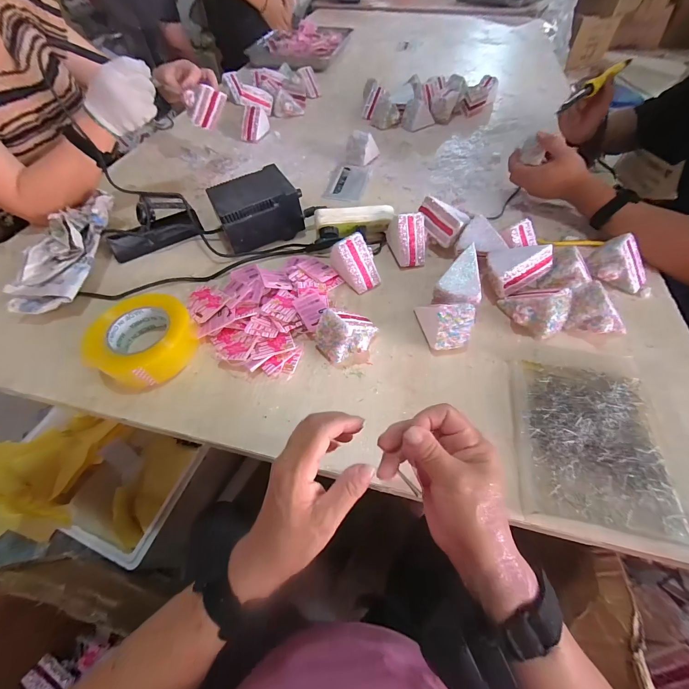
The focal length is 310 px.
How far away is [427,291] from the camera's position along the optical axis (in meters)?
0.526

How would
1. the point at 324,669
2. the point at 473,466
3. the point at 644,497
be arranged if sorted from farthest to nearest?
the point at 644,497 > the point at 324,669 > the point at 473,466

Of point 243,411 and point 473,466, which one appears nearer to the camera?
point 473,466

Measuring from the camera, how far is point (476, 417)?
397 millimetres

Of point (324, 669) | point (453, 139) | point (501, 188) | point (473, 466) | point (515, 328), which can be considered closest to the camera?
point (473, 466)

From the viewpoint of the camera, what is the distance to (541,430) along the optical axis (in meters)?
0.370

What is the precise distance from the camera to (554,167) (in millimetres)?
606

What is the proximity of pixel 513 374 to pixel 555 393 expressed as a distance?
5.2 centimetres

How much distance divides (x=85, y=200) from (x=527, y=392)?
88.4 cm

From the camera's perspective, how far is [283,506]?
0.228 meters

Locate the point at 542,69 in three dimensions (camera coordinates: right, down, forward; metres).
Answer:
(0.954, -1.324, 1.509)

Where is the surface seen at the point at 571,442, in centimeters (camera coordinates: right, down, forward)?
(26.4, 11.4, 36.1)

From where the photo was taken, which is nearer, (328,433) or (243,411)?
(328,433)

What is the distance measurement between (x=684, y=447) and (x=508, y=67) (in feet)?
6.250

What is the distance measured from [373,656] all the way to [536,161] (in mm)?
823

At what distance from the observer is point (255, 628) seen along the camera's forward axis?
454mm

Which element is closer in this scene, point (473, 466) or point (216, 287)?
point (473, 466)

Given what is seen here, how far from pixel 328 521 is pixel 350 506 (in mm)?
19

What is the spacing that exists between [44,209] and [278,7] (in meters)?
1.367

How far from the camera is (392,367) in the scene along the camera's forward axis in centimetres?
44.3

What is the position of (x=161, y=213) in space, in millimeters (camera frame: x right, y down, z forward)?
(-350, -250, 597)

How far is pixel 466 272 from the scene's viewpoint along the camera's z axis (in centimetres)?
45.7

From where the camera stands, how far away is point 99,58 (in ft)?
1.884
